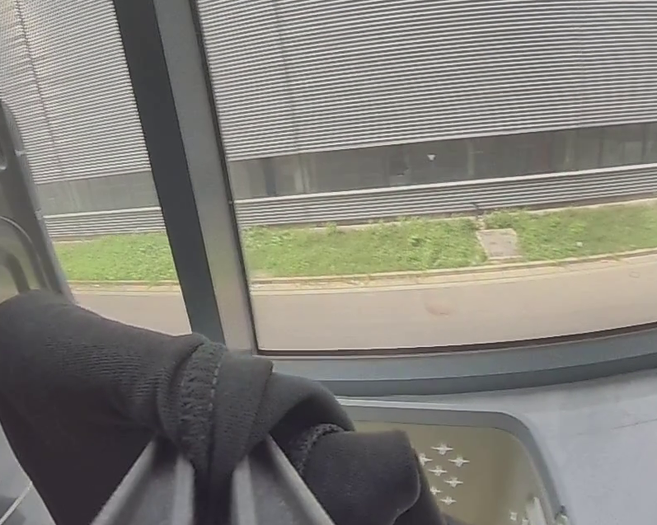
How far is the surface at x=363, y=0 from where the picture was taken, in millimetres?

575 mm

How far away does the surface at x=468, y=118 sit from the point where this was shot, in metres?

0.674 m

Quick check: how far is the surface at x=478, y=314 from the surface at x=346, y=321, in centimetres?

26.1 cm

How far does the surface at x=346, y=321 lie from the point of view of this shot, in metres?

0.889 m

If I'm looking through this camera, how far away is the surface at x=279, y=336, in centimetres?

91.9 cm

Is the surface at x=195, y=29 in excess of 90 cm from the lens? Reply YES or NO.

NO

